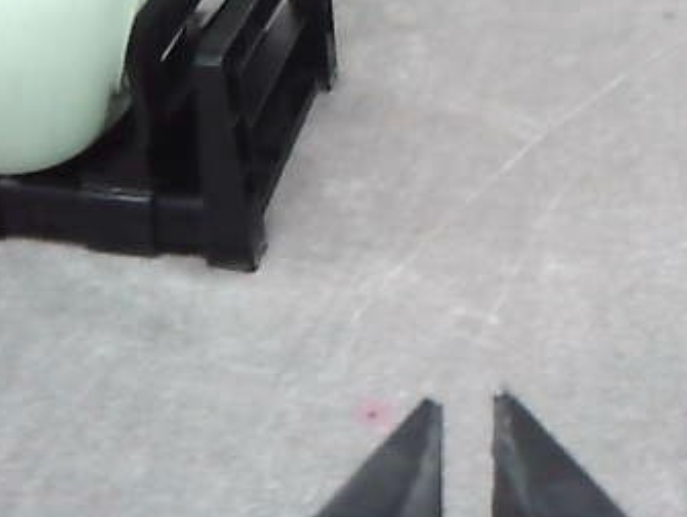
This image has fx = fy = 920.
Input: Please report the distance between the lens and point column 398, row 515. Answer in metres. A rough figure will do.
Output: 0.09 metres from the camera.
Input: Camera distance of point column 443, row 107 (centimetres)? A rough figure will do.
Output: Approximately 36 centimetres.
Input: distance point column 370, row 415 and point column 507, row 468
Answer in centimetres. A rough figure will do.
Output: I'd say 16 centimetres.
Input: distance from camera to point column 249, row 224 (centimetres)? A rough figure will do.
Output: Roughly 29 centimetres.
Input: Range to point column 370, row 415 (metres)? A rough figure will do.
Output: Somewhere near 0.26 metres.
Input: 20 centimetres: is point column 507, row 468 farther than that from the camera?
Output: no
